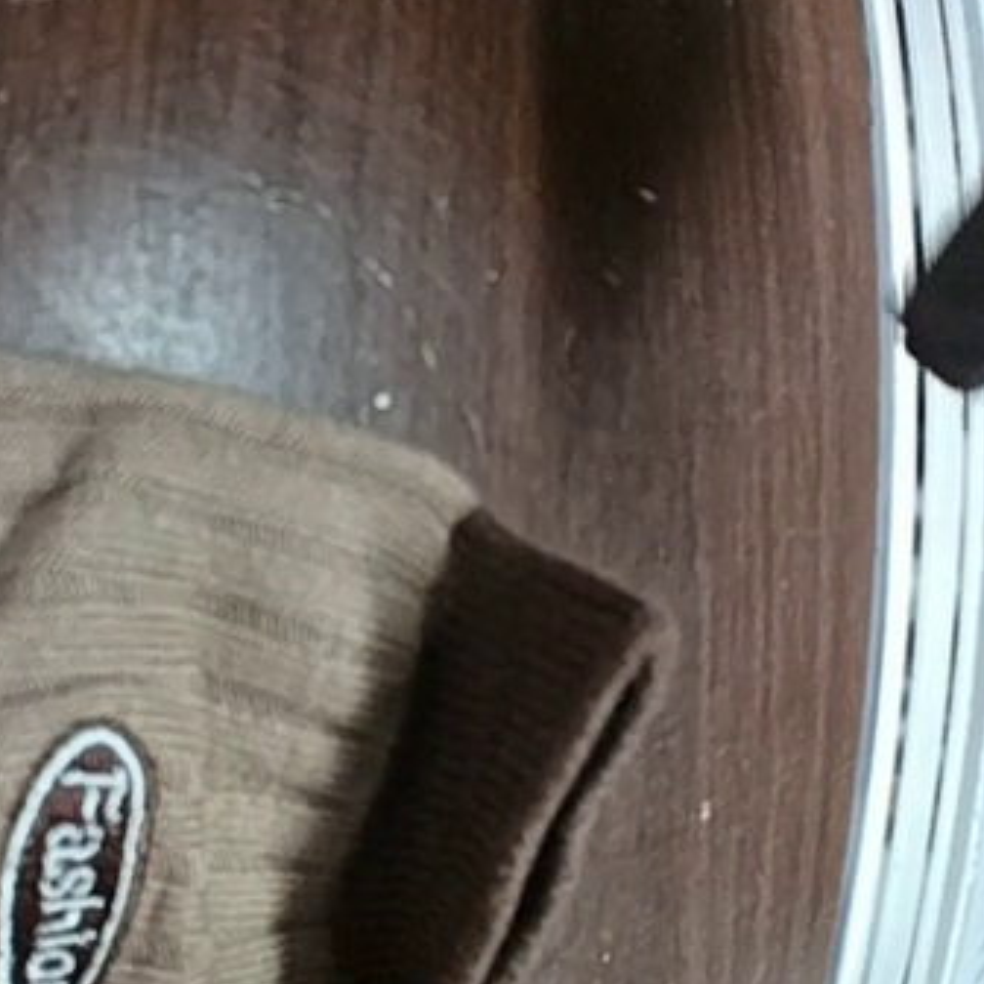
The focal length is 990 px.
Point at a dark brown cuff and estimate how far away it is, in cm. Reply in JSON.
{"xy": [531, 677], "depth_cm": 8.2}
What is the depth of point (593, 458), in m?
0.111
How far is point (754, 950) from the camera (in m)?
0.150
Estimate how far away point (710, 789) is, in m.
0.134
